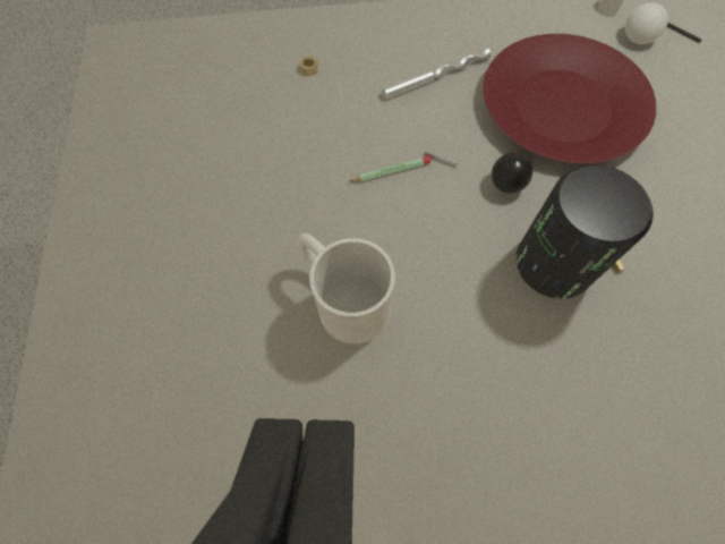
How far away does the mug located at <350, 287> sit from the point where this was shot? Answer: Roughly 0.449 meters
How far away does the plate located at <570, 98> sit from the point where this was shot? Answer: Roughly 0.537 meters
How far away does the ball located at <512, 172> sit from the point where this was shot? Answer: Roughly 0.460 meters
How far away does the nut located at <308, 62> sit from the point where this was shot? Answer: Roughly 0.566 meters
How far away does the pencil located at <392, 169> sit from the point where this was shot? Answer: Roughly 0.498 meters
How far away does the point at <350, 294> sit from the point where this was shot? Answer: Roughly 0.446 meters
